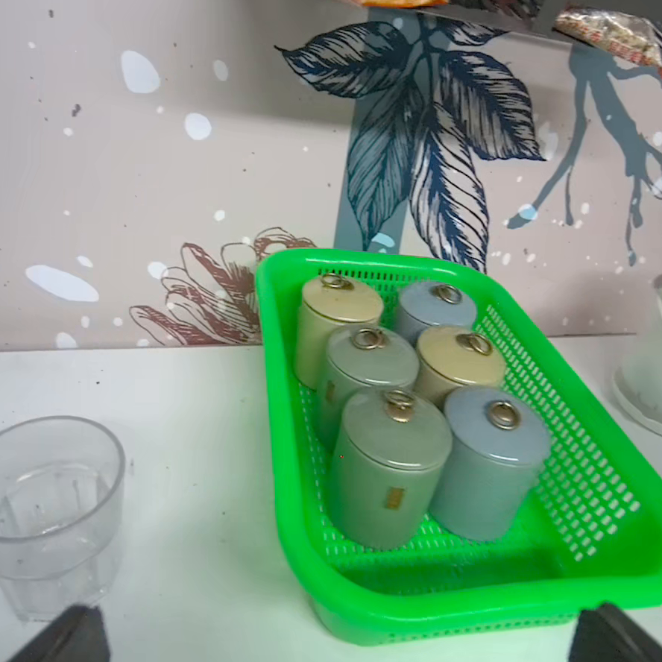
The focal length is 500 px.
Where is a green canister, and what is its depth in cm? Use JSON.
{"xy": [391, 446], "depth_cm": 33.2}
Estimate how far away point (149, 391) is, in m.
0.47
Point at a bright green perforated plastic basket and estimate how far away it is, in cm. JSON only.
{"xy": [600, 540], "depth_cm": 36.4}
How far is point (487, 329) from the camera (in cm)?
53.4
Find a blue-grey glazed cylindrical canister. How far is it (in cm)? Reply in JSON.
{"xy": [436, 303], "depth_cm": 49.2}
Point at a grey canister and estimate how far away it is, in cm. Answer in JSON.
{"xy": [501, 434], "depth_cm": 35.8}
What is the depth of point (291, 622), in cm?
32.4
